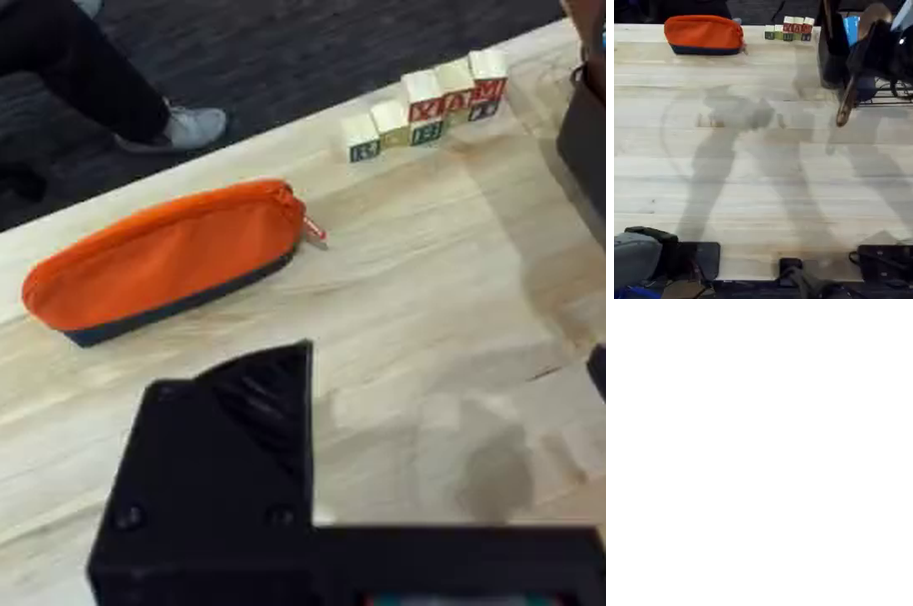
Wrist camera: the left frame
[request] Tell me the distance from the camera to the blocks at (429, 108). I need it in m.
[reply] 0.546 m
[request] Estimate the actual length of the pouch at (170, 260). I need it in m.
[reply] 0.234 m
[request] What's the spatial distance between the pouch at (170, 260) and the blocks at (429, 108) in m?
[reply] 0.265 m
